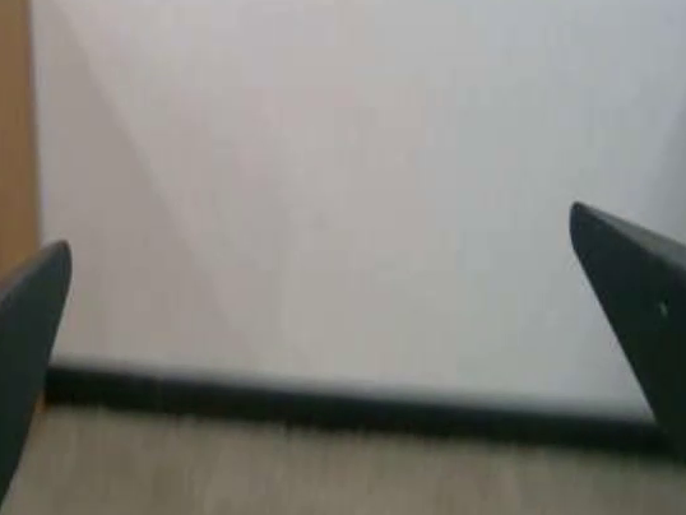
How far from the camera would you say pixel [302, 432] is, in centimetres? 84.2 cm
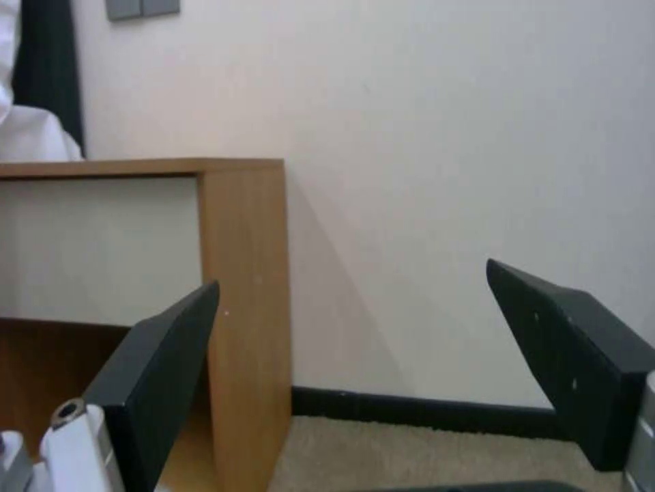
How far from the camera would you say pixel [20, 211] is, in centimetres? 44.3 cm
